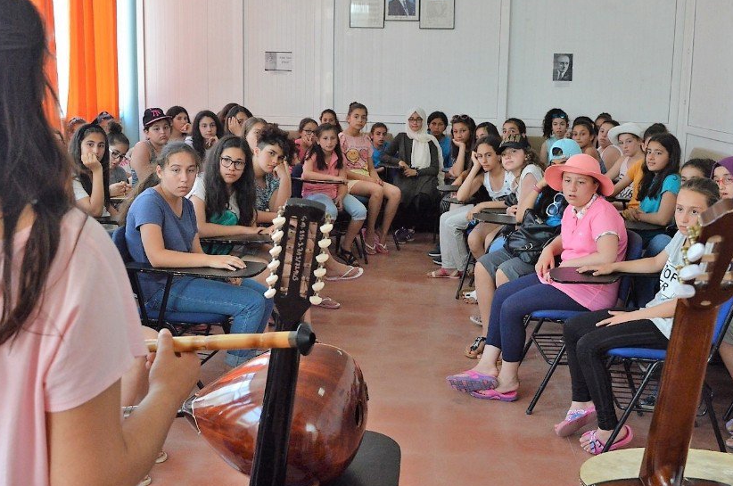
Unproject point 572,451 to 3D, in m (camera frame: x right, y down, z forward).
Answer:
(0.78, 0.79, 3.23)

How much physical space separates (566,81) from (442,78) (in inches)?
53.1

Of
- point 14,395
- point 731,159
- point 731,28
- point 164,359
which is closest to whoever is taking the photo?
point 14,395

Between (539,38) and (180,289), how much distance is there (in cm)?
684

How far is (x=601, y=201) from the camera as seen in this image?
3.78m

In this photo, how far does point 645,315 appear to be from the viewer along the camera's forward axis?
3.12m

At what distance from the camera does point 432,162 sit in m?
8.27

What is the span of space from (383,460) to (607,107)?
846 cm

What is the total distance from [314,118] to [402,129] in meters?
1.01

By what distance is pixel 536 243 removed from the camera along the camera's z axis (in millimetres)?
4211

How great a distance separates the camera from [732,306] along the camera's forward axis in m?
2.98

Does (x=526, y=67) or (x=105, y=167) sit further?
(x=526, y=67)

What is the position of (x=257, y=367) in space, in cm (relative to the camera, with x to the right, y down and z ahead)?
(-21, 24, 161)

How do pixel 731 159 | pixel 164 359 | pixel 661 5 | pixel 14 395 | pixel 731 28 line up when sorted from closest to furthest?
pixel 14 395 < pixel 164 359 < pixel 731 159 < pixel 731 28 < pixel 661 5

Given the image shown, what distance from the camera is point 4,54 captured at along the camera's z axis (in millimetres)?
856

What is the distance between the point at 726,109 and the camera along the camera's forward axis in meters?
7.81

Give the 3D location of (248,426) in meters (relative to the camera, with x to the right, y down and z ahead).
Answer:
(-0.21, 0.32, 1.49)

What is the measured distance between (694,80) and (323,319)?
5701 mm

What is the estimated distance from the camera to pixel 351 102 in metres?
8.98

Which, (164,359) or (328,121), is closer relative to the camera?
(164,359)

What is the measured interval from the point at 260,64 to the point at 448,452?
7.06 metres

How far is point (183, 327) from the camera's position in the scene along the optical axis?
3764 millimetres

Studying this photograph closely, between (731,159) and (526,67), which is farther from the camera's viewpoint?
(526,67)
